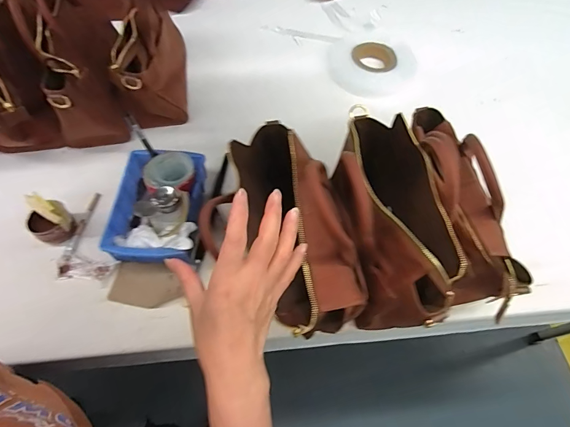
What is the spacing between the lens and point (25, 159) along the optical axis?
710mm

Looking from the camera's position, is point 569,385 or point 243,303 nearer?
point 243,303

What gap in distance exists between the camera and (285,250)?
0.332 metres

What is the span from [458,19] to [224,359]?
106.0 centimetres

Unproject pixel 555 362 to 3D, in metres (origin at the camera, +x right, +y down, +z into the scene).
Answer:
(1.031, 0.568, 1.363)

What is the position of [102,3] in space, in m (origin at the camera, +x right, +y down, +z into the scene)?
(-0.384, -0.442, 0.752)

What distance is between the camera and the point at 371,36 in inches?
35.66

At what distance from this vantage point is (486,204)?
1.562ft

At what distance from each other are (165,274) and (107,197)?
0.652 feet

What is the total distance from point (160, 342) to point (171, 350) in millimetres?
22

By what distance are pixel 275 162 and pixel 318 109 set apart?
0.350m

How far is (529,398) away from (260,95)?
142.6 cm

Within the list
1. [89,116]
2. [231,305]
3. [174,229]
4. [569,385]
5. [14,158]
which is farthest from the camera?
[569,385]

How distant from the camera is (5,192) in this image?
26.38 inches

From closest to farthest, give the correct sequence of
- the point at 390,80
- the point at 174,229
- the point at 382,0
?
the point at 174,229 < the point at 390,80 < the point at 382,0

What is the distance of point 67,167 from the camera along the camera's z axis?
0.693 m

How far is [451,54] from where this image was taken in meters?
0.879

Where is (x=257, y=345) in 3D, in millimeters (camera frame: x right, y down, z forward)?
(-24, 115, 313)

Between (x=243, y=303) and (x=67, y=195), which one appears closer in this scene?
(x=243, y=303)

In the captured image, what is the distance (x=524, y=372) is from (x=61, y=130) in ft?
5.510

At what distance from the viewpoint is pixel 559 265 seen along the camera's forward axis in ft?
2.037

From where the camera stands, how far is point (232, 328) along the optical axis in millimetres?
303

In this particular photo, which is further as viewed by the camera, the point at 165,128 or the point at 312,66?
the point at 312,66
